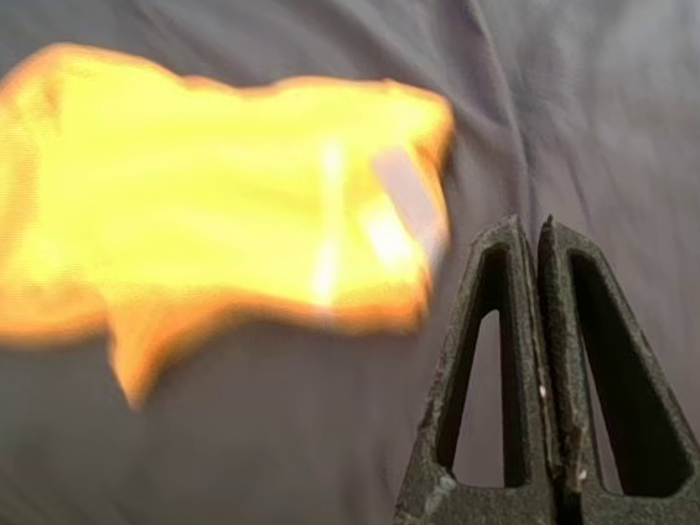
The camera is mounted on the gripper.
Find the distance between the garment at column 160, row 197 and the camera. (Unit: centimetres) The camera is 47.6 cm from the garment at column 160, row 197.
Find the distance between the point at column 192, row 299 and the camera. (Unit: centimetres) The camera is 44.9 cm from the point at column 192, row 299.
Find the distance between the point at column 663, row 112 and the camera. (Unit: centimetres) The camera is 51.1 cm from the point at column 663, row 112.
